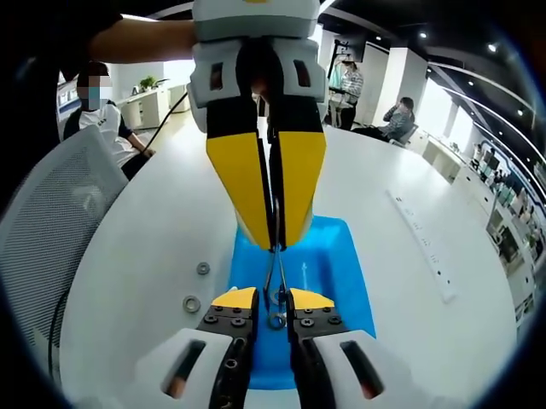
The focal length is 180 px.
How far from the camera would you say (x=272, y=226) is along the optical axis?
71 millimetres

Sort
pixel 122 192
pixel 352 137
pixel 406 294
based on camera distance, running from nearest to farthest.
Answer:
pixel 406 294, pixel 122 192, pixel 352 137

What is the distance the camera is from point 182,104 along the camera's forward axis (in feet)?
10.223

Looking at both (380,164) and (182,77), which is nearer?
(380,164)

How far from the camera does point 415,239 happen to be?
10.42 inches

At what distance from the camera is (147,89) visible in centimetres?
221.9

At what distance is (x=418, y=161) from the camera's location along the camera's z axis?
654 mm

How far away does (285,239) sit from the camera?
0.070 metres

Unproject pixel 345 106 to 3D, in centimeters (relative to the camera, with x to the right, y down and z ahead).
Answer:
(86.6, -126.0, 185.1)

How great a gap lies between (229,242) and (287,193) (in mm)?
172

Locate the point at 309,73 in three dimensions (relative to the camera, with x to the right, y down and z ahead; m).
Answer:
(0.019, -0.074, 0.078)

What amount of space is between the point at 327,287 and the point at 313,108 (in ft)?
0.601

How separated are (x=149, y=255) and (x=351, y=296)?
0.785 feet

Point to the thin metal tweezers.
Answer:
(282, 271)

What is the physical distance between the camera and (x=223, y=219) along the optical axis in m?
0.249

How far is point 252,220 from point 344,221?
0.159 meters

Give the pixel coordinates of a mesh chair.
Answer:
(52,221)

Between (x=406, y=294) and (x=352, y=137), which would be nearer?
(x=406, y=294)

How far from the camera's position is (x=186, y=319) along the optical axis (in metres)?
0.141
